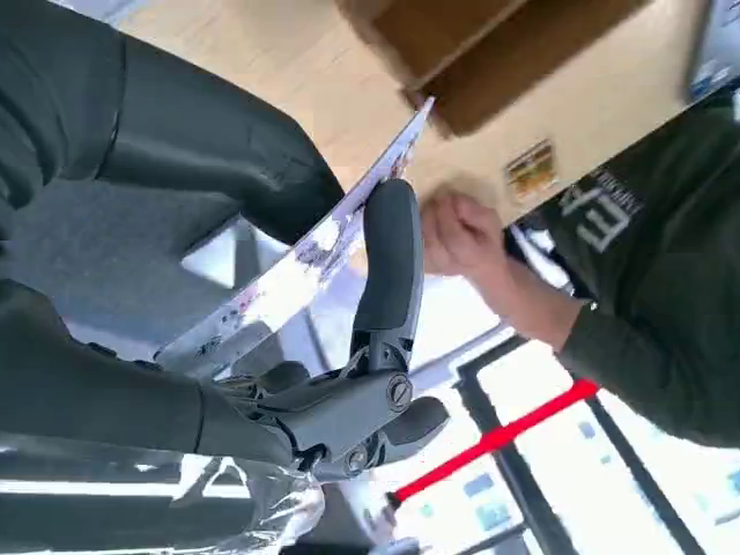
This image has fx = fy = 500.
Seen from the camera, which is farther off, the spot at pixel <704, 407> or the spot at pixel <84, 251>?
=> That's the spot at pixel <84, 251>.
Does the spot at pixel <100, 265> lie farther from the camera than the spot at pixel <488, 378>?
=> No.
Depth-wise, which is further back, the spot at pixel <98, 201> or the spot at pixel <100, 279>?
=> The spot at pixel <100, 279> is deeper.
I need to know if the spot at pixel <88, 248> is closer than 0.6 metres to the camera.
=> No.
